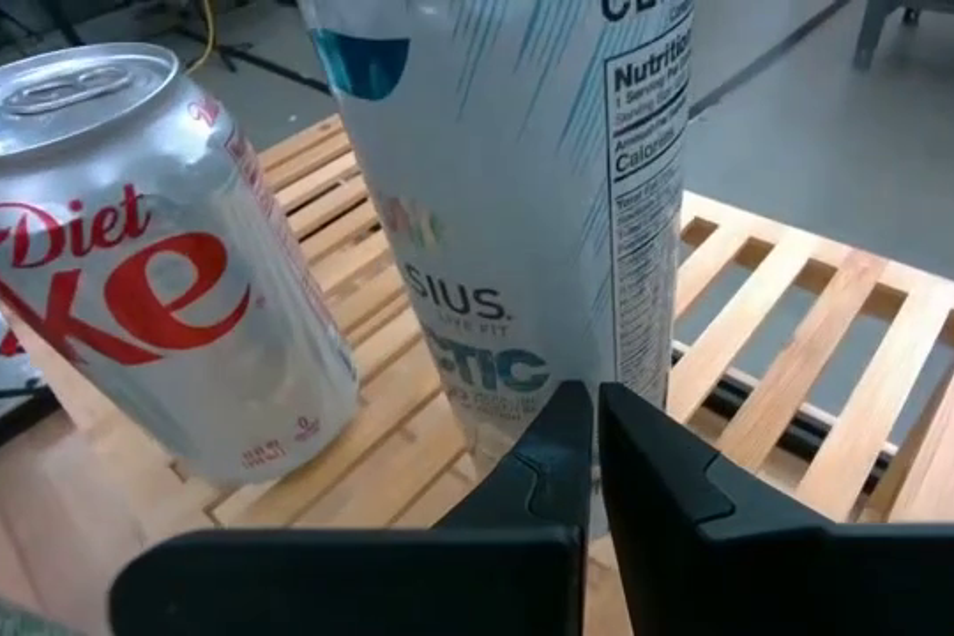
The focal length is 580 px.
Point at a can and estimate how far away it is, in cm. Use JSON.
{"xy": [147, 264], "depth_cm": 12.3}
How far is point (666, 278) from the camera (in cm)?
11.3
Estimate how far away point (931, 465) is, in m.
0.171
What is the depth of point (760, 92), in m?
2.445
